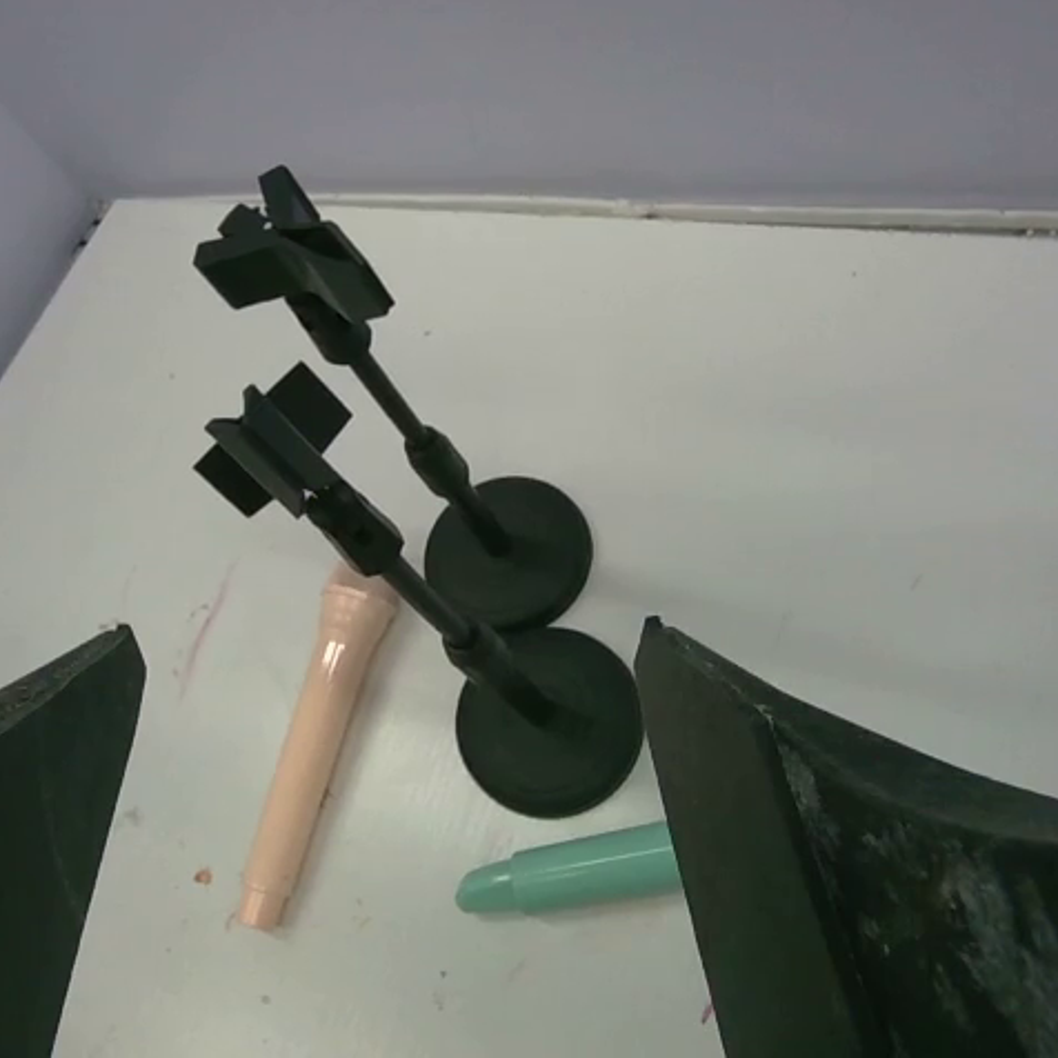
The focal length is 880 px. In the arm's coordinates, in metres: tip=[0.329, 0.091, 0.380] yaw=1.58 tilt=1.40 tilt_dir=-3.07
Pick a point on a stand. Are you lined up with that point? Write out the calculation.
Stand: at (510, 545)
Going straight down, the gripper lands at: (678, 896)
Offset right in the image ≈ -0.069 m
Offset up in the image ≈ 0.210 m
Image right, in the arm's axes = (cos(yaw), sin(yaw)) = (cos(1.58), sin(1.58)) = (-0.009, 1.000)
Image up, in the arm's axes = (-sin(yaw), cos(yaw)) = (-1.000, -0.009)
Move = offset right · image right + offset up · image up = -0.069 · (-0.009, 1.000) + 0.210 · (-1.000, -0.009) = (-0.209, -0.071) m
Target = tip + move = (0.329, 0.091) + (-0.209, -0.071) = (0.120, 0.020) m
Length of the move = √((-0.209)² + (-0.071)²) = 0.221 m
Lined up (within 0.02 m)? 0.221 ≥ 0.02, so no
